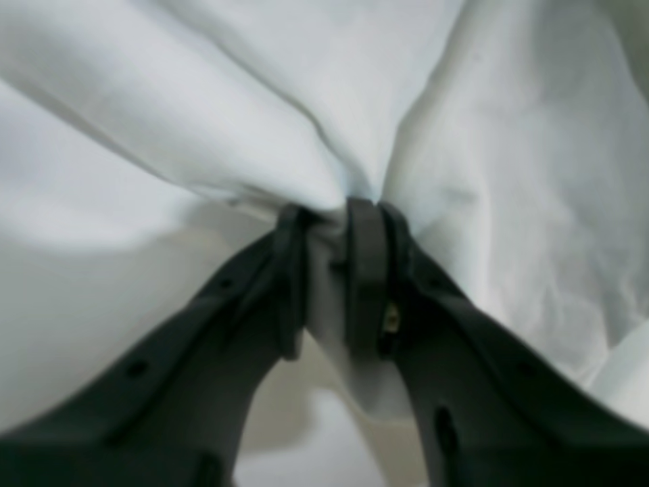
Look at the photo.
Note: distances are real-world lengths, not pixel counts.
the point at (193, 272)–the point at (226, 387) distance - 4.4 cm
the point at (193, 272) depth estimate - 10.8 cm
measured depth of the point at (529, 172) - 12.1 cm
